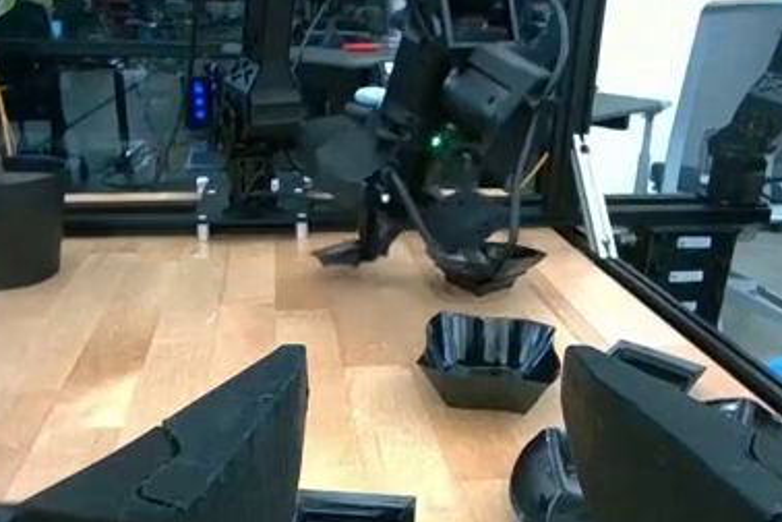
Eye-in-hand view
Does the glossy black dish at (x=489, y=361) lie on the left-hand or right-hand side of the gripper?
right
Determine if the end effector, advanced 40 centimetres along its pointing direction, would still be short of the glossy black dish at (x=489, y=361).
nope
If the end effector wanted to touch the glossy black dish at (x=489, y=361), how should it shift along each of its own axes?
right by 6.4 centimetres, down by 16.7 centimetres and forward by 31.0 centimetres
